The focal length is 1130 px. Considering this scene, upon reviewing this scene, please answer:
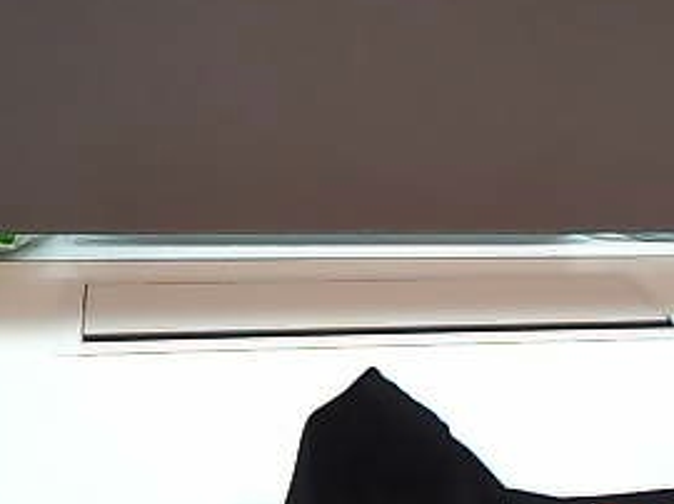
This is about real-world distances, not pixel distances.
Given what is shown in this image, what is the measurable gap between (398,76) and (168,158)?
16.2cm

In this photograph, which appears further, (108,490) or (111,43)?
(111,43)

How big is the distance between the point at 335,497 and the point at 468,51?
39.8 cm

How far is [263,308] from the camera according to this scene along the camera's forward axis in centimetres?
70.9

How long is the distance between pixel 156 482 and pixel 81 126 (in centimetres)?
29.9

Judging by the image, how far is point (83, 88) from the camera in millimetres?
726

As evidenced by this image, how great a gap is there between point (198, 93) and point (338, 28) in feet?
0.329

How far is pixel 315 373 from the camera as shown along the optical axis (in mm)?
628

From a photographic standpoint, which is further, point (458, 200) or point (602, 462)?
point (458, 200)

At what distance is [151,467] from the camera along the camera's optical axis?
524 mm

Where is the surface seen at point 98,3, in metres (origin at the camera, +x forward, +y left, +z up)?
(0.708, 0.147, 0.154)

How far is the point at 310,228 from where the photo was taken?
2.587 feet

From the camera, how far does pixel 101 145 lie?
2.435 feet

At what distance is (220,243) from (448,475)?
39.8cm

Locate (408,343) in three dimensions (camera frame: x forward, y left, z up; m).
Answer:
(0.672, -0.042, -0.054)

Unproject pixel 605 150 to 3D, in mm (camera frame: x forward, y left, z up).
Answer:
(804, -194, 73)

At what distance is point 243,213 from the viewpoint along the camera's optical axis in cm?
77.6

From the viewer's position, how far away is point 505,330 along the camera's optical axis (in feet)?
2.288

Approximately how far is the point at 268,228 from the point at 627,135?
26.6 cm

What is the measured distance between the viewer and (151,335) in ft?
2.176
